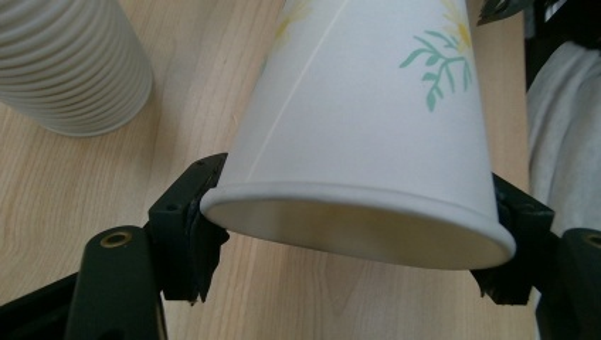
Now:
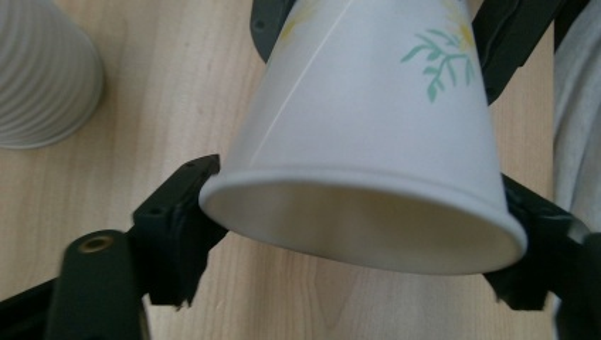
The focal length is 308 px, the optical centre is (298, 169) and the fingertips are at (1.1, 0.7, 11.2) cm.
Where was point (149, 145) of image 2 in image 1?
[186, 142]
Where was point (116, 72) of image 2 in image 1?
[163, 81]
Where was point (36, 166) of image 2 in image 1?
[86, 152]
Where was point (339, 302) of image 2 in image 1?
[346, 291]
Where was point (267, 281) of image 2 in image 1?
[282, 268]
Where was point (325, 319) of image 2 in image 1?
[333, 306]
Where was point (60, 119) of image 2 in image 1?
[115, 112]
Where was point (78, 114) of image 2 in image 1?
[128, 110]
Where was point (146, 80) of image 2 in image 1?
[188, 89]
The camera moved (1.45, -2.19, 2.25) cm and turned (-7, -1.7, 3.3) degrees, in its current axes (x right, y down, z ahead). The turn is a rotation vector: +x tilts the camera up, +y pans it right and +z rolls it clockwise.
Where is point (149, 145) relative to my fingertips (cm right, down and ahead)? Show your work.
Match in image 1: (186, 142)
Lens distortion: small
Corrected for the turn = (186, 142) rotated by (7, 1.7, -3.3) degrees = (192, 110)
Disparity in x = 192 - 149 = 43 px
Pixels from centre = 192 - 298 = -106 px
Depth = (focal length * move right - pixels from centre * move ahead) / disparity = (308 * 1.45 - (-106) * 2.25) / 43 = (446.6 - (-238.5)) / 43 = 685.1 / 43 = 15.9 cm
Right of the camera = (x - centre x) * depth / focal length = (149 - 298) * 15.9 / 308 = -7.7 cm
Down from the camera = (y - centre y) * depth / focal length = (145 - 169) * 15.9 / 308 = -1.2 cm
Offset = (right, down, depth) - fingertips = (-7.7, -1.2, 15.9) - (1.1, 0.7, 11.2) = (-8.8, -1.9, 4.7) cm
Between the fingers? no
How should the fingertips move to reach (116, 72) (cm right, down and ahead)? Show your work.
Match in image 1: (163, 81)
Lens distortion: small
Corrected for the turn = (163, 81) rotated by (7, 1.7, -3.3) degrees = (162, 48)
Disparity in x = 162 - 116 = 46 px
Pixels from centre = 162 - 298 = -136 px
Depth = (focal length * move right - pixels from centre * move ahead) / disparity = (308 * 1.45 - (-136) * 2.25) / 46 = (446.6 - (-306)) / 46 = 752.6 / 46 = 16.4 cm
Right of the camera = (x - centre x) * depth / focal length = (116 - 298) * 16.4 / 308 = -9.7 cm
Down from the camera = (y - centre y) * depth / focal length = (72 - 169) * 16.4 / 308 = -5.2 cm
Offset = (right, down, depth) - fingertips = (-9.7, -5.2, 16.4) - (1.1, 0.7, 11.2) = (-10.8, -5.9, 5.2) cm
Between the fingers? no
